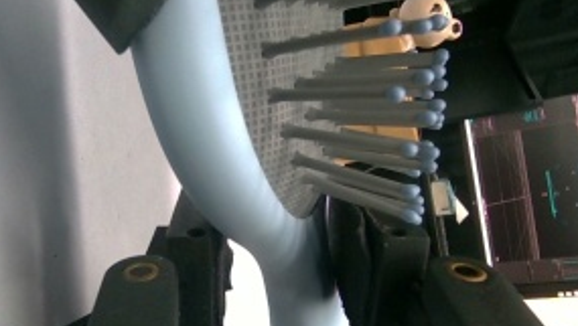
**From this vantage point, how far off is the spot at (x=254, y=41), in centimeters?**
about 7.1 cm

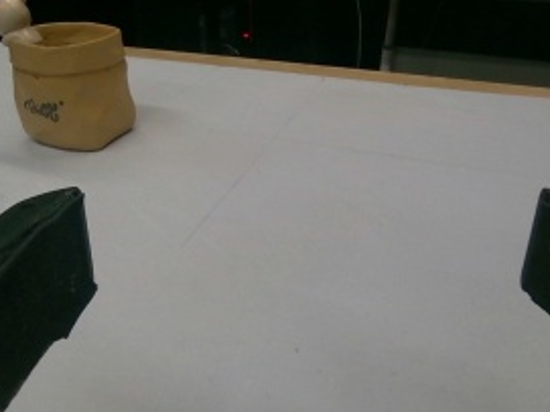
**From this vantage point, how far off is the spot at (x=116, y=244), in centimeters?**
about 23.2 cm

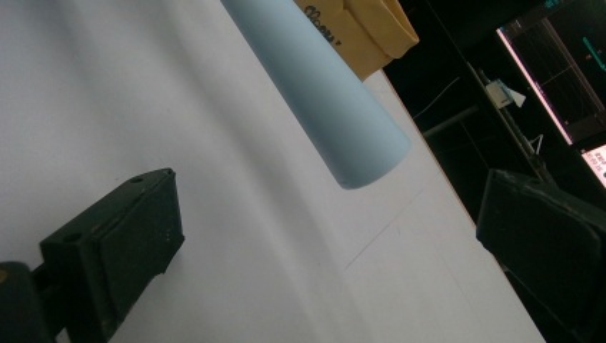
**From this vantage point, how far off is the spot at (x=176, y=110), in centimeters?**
about 13.5 cm

